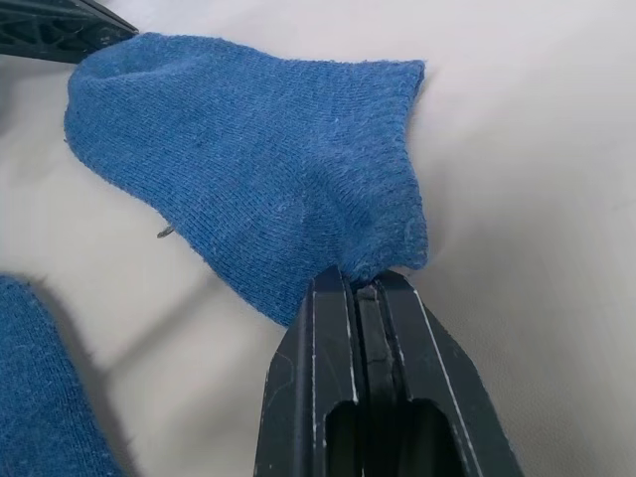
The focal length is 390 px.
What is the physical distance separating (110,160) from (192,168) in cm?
3.4

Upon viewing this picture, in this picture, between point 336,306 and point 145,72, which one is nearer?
point 336,306

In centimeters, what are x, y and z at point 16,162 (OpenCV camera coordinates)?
(-13.1, -3.4, 17.0)

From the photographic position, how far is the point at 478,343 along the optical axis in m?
0.090

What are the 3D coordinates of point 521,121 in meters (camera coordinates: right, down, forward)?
(0.064, -0.036, 0.119)

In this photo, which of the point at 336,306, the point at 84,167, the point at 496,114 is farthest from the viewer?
the point at 84,167

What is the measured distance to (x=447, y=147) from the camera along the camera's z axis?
0.117 metres

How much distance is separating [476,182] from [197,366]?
0.301 feet

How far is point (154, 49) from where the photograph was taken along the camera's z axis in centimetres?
15.6

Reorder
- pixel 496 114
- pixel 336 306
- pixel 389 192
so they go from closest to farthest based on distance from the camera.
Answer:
pixel 336 306
pixel 389 192
pixel 496 114

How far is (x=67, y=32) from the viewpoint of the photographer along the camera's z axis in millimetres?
176

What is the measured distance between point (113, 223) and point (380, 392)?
11.5 cm

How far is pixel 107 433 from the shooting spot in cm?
9.9

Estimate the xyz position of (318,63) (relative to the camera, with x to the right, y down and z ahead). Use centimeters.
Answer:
(0.2, -6.0, 13.3)

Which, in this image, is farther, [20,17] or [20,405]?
[20,17]

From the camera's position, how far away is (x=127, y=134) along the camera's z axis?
13.6 cm

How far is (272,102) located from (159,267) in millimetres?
65

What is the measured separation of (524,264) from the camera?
98 millimetres

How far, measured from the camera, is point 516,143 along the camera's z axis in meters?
0.115

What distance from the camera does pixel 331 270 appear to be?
3.50 inches

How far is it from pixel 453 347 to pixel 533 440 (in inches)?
1.45

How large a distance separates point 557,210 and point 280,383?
0.088 m

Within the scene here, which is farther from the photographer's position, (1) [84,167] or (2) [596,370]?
(1) [84,167]
